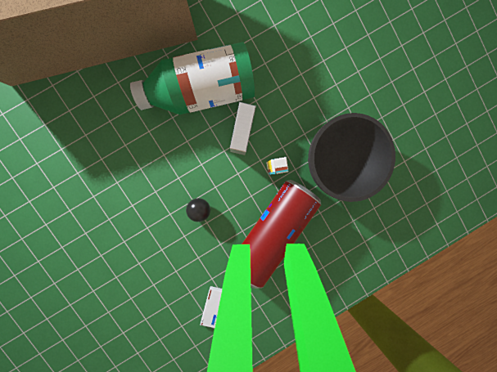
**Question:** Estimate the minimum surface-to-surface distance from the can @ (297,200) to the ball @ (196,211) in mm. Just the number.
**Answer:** 55

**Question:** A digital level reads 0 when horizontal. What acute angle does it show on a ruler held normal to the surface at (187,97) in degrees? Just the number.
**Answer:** 44

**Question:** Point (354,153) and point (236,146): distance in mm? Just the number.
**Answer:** 164

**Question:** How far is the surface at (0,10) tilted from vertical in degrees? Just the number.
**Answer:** 90

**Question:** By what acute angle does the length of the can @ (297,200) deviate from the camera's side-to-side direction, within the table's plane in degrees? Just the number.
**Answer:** 55

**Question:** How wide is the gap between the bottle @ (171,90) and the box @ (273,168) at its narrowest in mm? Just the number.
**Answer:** 79

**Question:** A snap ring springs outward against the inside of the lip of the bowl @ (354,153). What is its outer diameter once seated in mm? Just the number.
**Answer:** 96

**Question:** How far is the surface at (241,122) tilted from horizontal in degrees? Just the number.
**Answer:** 0

